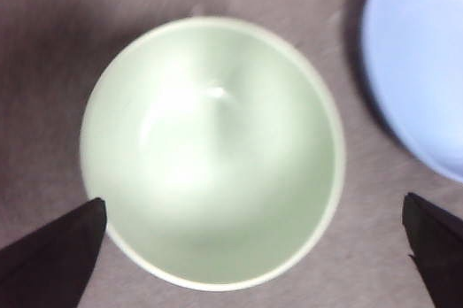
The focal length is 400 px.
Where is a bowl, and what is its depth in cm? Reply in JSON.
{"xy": [210, 154], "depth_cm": 25.3}
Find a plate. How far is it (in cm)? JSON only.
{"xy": [449, 66], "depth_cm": 34.5}
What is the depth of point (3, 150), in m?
0.211
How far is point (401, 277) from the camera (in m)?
0.292
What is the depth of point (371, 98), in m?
0.306
